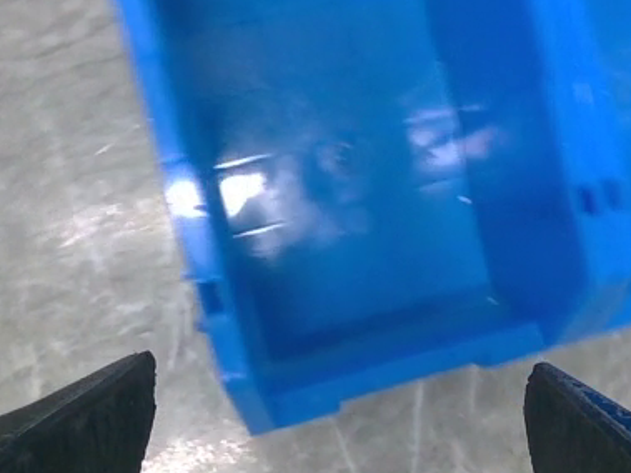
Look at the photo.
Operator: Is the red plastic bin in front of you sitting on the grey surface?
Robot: The bin is blue, not red.
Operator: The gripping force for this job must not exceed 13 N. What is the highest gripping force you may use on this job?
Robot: The highest gripping force I may use is 13 N.
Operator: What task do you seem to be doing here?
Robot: Possibly reaching toward an empty blue bin.
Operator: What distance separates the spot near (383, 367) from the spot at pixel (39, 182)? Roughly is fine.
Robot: 19cm
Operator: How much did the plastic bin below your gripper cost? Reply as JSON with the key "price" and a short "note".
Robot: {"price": null, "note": "The price can't be told from the photo."}
